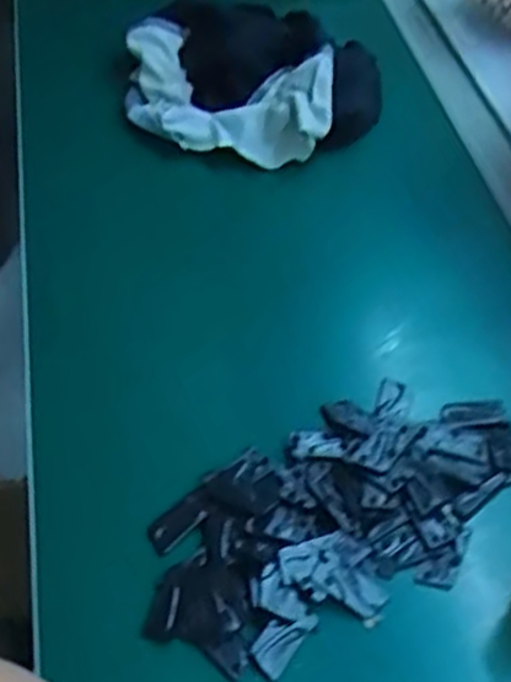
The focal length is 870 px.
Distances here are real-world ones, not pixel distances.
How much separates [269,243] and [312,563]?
0.895 ft

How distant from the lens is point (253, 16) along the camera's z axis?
0.637m

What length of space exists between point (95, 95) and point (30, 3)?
0.450ft

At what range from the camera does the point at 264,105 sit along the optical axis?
571mm

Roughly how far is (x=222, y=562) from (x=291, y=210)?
0.289 metres

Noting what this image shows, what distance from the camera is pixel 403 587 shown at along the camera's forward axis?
1.279 ft

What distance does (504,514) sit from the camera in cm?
41.3

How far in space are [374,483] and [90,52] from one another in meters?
0.400

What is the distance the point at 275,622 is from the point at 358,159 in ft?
1.125

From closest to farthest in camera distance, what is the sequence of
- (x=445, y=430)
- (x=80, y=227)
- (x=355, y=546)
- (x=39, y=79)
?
(x=355, y=546) < (x=445, y=430) < (x=80, y=227) < (x=39, y=79)

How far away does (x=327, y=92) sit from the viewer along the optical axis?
55.4cm

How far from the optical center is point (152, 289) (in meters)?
0.575

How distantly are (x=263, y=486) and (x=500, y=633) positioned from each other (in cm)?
12.4

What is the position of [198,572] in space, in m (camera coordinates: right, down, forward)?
(-0.026, 0.105, 0.390)

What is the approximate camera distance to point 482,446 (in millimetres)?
432

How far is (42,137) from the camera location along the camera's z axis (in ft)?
1.922

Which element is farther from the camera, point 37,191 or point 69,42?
point 69,42

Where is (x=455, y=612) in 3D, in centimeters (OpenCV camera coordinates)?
(8.8, 12.1, 38.5)

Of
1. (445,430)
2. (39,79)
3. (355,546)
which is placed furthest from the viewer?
(39,79)

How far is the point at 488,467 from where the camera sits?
42.5 cm

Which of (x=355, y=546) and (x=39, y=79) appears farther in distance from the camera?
(x=39, y=79)

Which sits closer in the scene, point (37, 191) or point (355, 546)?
point (355, 546)

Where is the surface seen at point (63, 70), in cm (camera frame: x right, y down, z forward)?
(-13.8, -19.3, 62.9)
